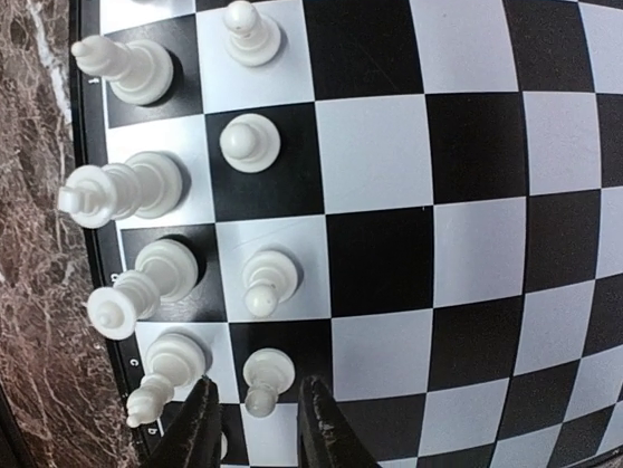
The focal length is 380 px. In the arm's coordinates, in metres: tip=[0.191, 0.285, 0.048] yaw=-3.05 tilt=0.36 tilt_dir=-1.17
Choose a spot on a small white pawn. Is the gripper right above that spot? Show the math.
Small white pawn: pixel (269, 370)
Going straight down, the gripper lands at: (259, 391)
Offset right in the picture ~ 0.001 m
Offset up in the picture ~ 0.001 m
Picture right, in the arm's axes = (cos(yaw), sin(yaw)) = (cos(-3.05), sin(-3.05)) = (-0.996, -0.091)
Picture up, in the arm's axes = (-sin(yaw), cos(yaw)) = (0.091, -0.996)
Move = offset right * picture right + offset up * picture up = 0.001 * (-0.996, -0.091) + 0.001 * (0.091, -0.996) = (-0.001, -0.001) m
New position = tip + move = (0.191, 0.285) + (-0.001, -0.001) = (0.190, 0.284) m
Distance to move = sqrt((-0.001)**2 + (-0.001)**2) = 0.001 m
Lined up (within 0.02 m)? 0.001 < 0.02, so yes
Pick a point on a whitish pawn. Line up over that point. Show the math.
Whitish pawn: pixel (247, 51)
Going straight down, the gripper lands at: (259, 391)
Offset right in the picture ~ -0.004 m
Offset up in the picture ~ 0.091 m
Picture right, in the arm's axes = (cos(yaw), sin(yaw)) = (cos(-3.05), sin(-3.05)) = (-0.996, -0.091)
Picture up, in the arm's axes = (-sin(yaw), cos(yaw)) = (0.091, -0.996)
Move = offset right * picture right + offset up * picture up = -0.004 * (-0.996, -0.091) + 0.091 * (0.091, -0.996) = (0.012, -0.090) m
New position = tip + move = (0.191, 0.285) + (0.012, -0.090) = (0.203, 0.195) m
Distance to move = sqrt(0.012**2 + (-0.090)**2) = 0.091 m
Already lined up (within 0.02 m)? 0.091 >= 0.02, so no
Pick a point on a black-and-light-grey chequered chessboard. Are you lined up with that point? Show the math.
Black-and-light-grey chequered chessboard: pixel (442, 88)
Going straight down, the gripper lands at: (259, 391)
Offset right in the picture ~ 0.051 m
Offset up in the picture ~ 0.083 m
Picture right, in the arm's axes = (cos(yaw), sin(yaw)) = (cos(-3.05), sin(-3.05)) = (-0.996, -0.091)
Picture up, in the arm's axes = (-sin(yaw), cos(yaw)) = (0.091, -0.996)
Move = offset right * picture right + offset up * picture up = 0.051 * (-0.996, -0.091) + 0.083 * (0.091, -0.996) = (-0.043, -0.087) m
New position = tip + move = (0.191, 0.285) + (-0.043, -0.087) = (0.148, 0.198) m
Distance to move = sqrt((-0.043)**2 + (-0.087)**2) = 0.097 m
Lined up (within 0.02 m)? 0.097 >= 0.02, so no
